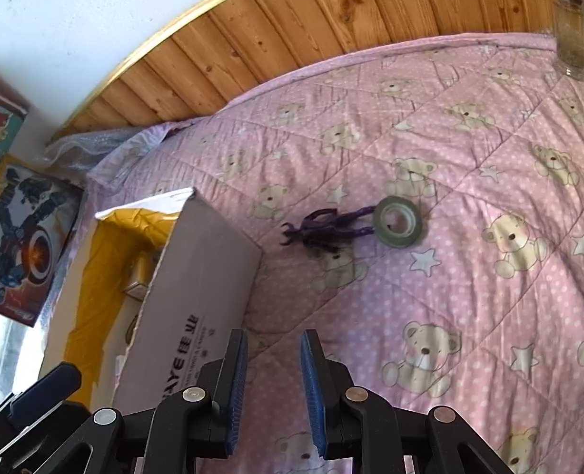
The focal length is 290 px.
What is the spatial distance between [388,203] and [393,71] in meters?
0.288

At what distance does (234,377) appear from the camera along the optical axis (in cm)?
8.6

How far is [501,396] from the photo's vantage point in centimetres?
15.3

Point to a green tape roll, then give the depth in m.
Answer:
(397, 222), 0.261 m

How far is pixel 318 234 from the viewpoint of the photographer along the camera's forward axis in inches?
11.63

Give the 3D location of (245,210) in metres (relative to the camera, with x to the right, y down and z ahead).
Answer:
(-0.061, -0.035, 0.380)

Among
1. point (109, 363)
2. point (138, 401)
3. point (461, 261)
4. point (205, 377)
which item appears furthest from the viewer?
point (109, 363)

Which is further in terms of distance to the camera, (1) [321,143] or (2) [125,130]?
(2) [125,130]

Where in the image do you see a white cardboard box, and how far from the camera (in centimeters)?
[196,290], 23.5 centimeters

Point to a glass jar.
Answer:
[569, 18]

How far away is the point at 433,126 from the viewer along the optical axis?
31.1 cm

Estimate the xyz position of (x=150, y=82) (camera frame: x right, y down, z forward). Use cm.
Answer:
(-30.8, -35.8, 53.9)

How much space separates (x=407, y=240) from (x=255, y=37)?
451 mm

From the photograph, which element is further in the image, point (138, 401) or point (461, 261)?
point (461, 261)

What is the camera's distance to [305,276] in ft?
0.950

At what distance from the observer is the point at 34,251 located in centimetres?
59.0

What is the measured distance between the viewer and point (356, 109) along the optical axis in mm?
388

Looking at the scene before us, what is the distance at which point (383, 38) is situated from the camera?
414 millimetres

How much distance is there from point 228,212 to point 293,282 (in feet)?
0.521

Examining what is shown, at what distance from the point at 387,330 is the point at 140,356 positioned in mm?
197
